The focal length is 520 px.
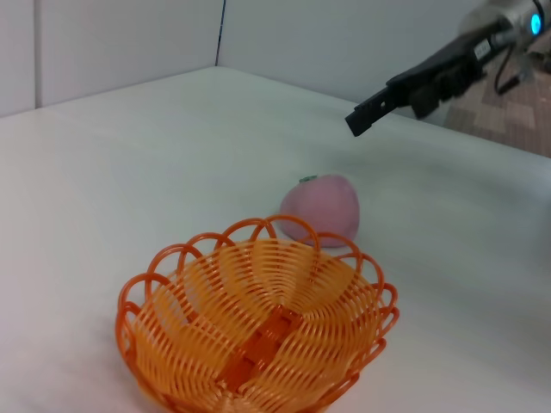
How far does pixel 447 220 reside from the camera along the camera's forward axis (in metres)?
0.47

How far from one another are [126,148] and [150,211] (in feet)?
0.39

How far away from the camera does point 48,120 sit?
51.3 cm

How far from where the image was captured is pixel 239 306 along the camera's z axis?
11.60 inches

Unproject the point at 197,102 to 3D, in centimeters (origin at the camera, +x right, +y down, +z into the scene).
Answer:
(-8.9, -13.1, 64.6)

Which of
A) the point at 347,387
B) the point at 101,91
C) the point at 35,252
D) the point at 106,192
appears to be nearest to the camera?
the point at 347,387

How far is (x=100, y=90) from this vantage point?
1.982ft

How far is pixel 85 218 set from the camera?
36.9 cm

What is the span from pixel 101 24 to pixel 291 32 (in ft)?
0.98

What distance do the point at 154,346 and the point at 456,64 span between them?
31.0 centimetres

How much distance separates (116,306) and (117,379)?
53 mm

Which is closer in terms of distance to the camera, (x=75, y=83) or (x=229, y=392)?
(x=229, y=392)

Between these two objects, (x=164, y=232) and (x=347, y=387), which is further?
(x=164, y=232)

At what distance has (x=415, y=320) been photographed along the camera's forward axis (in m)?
0.33

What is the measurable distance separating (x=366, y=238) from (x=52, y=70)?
355 millimetres

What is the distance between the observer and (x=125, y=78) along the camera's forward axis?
25.02 inches

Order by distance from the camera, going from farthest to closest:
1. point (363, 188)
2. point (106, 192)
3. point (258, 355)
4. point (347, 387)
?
point (363, 188) → point (106, 192) → point (258, 355) → point (347, 387)

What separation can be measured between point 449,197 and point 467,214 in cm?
3.4

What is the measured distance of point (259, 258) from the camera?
31.7 centimetres

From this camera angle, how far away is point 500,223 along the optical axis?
481mm

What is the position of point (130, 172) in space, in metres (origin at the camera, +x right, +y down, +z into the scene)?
(-0.118, -0.031, 0.445)

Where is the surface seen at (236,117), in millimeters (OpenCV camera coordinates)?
(-40, -109, 624)

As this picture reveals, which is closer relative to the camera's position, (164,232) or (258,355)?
(258,355)
